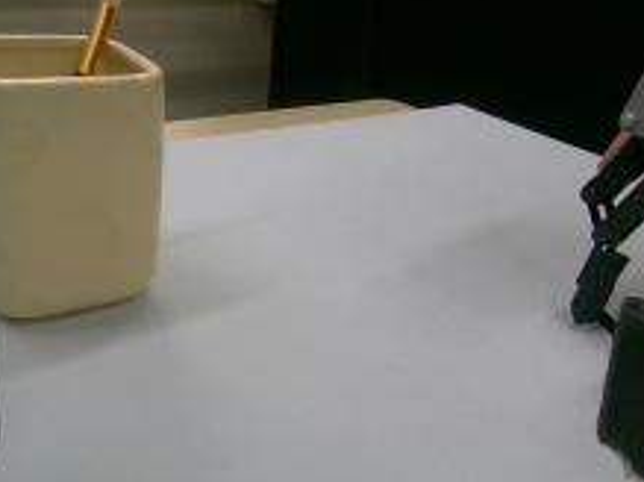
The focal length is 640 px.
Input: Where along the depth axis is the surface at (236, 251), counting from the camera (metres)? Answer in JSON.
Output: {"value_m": 0.365}
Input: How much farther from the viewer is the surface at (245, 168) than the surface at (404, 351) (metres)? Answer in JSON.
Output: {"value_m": 0.175}
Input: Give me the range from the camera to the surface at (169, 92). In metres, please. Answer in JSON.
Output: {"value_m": 1.787}
